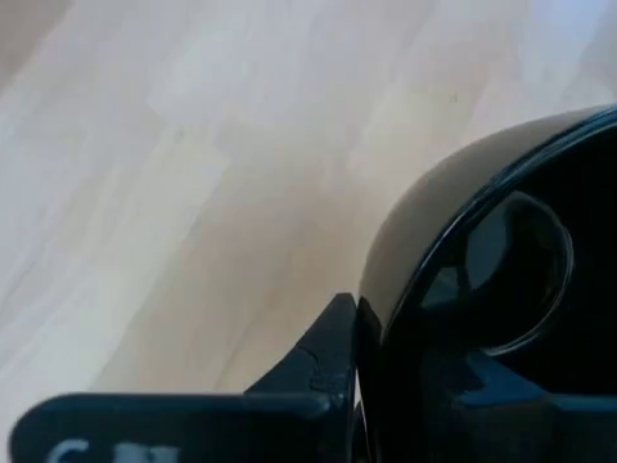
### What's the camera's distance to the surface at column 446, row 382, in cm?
6.1

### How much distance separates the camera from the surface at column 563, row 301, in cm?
14.9

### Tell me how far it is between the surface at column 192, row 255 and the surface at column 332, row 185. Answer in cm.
7.4

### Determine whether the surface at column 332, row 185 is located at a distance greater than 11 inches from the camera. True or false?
False.

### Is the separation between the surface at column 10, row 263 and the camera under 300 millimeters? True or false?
True.

